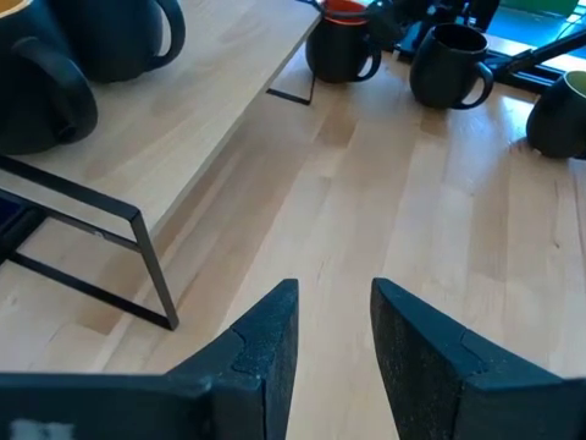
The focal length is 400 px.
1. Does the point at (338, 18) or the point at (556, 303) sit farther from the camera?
the point at (338, 18)
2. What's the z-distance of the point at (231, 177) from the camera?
515 millimetres
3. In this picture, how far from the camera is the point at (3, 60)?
241 millimetres
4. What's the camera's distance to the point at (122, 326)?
384 millimetres
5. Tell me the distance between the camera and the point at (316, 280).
436 millimetres
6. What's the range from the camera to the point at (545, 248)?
495 millimetres
